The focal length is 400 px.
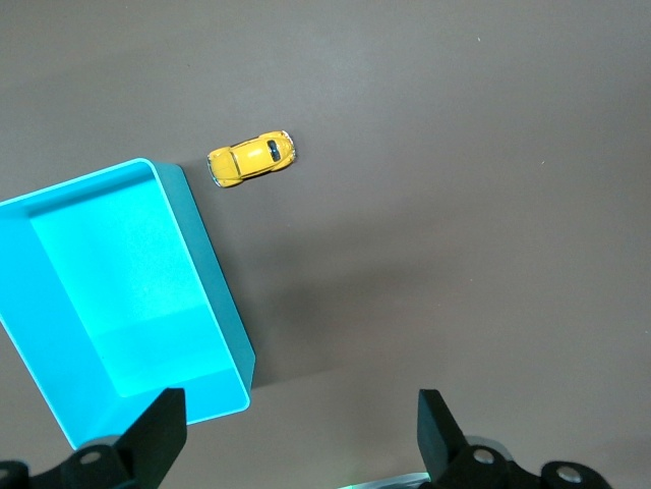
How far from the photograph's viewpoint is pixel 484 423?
61.5cm

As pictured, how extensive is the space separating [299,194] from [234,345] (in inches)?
8.30

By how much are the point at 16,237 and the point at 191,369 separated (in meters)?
0.282

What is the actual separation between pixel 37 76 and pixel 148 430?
540 mm

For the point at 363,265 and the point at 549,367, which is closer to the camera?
the point at 363,265

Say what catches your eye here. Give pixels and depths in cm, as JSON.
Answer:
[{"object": "car", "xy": [250, 159], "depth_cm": 47.6}, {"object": "bin", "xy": [220, 295], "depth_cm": 50.3}]

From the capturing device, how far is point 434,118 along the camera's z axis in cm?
49.7

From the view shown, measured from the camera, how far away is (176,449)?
0.468 ft

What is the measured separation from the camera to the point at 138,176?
1.649 ft

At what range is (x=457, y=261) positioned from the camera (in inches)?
21.48

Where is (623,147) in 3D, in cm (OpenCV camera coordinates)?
(38.3, -13.2, 50.8)

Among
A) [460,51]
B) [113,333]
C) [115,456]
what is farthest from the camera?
[113,333]

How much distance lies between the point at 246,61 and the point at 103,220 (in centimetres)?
28.0

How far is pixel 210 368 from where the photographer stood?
58.1cm

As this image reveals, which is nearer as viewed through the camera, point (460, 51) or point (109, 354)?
point (460, 51)

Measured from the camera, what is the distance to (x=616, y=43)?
47.6 centimetres

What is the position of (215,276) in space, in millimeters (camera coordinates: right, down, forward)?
(-145, 35, 505)

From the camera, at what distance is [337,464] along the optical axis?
0.631 meters
